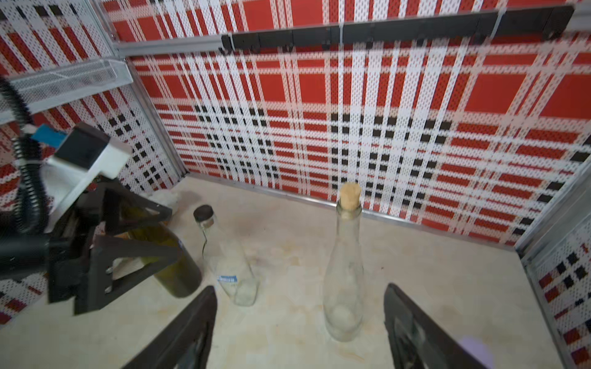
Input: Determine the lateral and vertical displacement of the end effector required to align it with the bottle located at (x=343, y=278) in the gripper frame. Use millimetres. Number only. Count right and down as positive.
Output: [+66, +165]
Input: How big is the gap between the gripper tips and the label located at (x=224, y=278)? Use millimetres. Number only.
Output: 357
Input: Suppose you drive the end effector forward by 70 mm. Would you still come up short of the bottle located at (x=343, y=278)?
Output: yes
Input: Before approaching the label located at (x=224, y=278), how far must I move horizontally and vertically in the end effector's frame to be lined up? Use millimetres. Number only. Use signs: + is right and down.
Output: [-143, +247]
